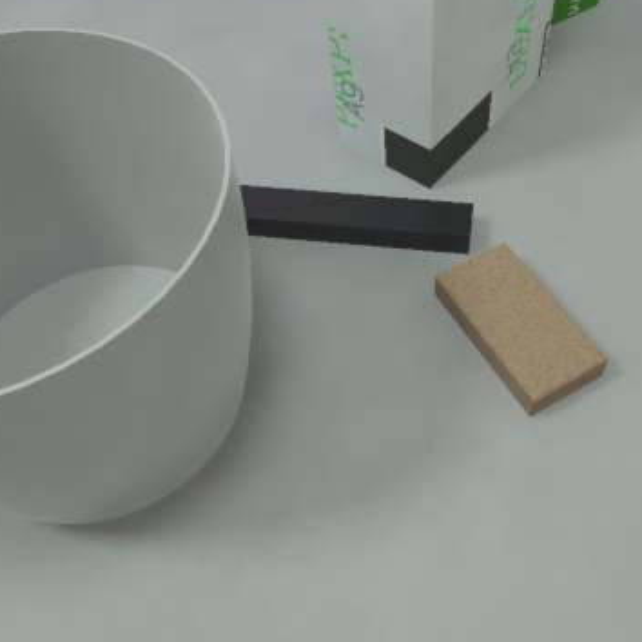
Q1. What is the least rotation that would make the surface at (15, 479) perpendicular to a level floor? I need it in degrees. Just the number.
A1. 6

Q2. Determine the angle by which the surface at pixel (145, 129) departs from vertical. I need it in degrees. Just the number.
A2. 5

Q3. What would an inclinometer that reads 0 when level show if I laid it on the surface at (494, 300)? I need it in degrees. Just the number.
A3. 0

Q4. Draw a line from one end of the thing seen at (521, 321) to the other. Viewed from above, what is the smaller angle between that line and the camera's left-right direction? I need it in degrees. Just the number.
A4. 62

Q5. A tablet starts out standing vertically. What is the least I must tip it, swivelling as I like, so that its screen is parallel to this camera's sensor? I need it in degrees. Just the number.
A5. 55

